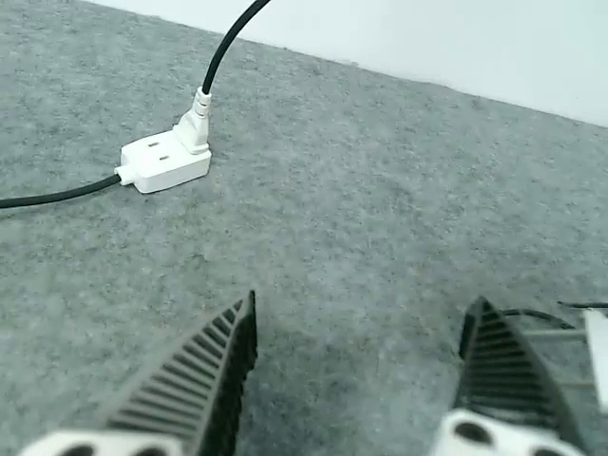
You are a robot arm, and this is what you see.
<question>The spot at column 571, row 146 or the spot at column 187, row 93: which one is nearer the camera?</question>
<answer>Should be the spot at column 187, row 93.</answer>
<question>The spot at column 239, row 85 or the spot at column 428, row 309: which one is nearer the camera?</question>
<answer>Should be the spot at column 428, row 309.</answer>
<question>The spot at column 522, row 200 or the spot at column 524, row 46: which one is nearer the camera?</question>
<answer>Should be the spot at column 522, row 200.</answer>
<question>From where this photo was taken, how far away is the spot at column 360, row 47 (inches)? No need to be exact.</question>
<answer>The spot at column 360, row 47 sits about 18 in away.</answer>
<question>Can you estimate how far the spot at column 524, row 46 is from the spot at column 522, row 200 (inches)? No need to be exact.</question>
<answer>Roughly 8 in in a straight line.</answer>
